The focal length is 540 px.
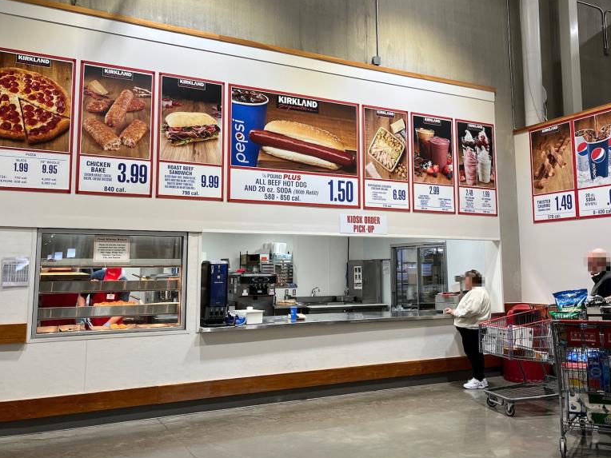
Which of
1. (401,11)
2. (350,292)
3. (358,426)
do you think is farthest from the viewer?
(350,292)

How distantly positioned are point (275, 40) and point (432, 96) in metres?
2.45

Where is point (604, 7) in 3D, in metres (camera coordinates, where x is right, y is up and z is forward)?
(5.48, 4.06, 9.63)

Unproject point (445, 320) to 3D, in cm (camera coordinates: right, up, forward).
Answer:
(194, -127, 750)

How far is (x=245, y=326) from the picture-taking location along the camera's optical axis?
608 centimetres

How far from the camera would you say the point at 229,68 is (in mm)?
6295

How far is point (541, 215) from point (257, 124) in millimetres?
4423

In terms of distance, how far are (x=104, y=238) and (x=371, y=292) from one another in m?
6.25

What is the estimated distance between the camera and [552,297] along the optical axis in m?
7.75

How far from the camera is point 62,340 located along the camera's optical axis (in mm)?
5317

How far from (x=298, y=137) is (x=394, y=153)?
146 cm

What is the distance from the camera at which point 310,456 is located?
449cm

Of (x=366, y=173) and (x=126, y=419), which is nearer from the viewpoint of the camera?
(x=126, y=419)

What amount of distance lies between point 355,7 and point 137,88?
323cm

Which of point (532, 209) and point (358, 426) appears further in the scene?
point (532, 209)

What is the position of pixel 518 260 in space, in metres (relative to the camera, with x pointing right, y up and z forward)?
(3.25, -0.47, 8.20)

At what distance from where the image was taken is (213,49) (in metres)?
6.20

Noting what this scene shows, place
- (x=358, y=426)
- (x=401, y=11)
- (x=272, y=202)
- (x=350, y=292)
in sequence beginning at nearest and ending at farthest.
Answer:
1. (x=358, y=426)
2. (x=272, y=202)
3. (x=401, y=11)
4. (x=350, y=292)

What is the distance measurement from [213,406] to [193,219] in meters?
2.04

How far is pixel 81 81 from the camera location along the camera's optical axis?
219 inches

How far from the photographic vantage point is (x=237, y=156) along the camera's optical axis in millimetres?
6265

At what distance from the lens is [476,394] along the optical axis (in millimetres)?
6681
